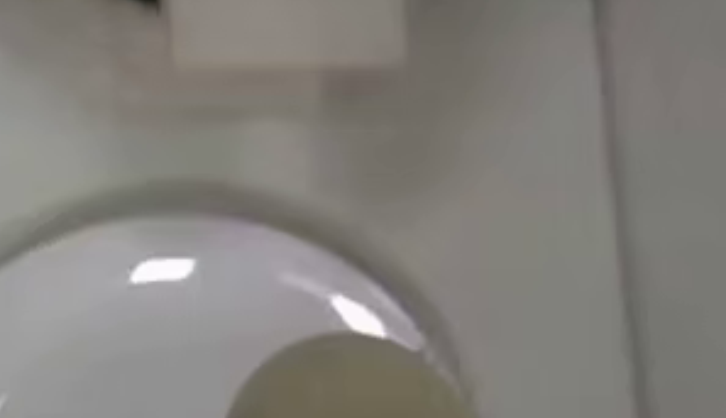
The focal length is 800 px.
Quick one: depth of pixel (411, 297)? Give it in centimeters. Just the number. 45.3
What's the spatial distance between pixel (211, 245) and pixel (172, 204)? Give it in centimeters. Just the number. 3.5
Give an estimate of the distance between pixel (341, 326) and pixel (531, 167). Give it in centimeters. Just the number. 15.8
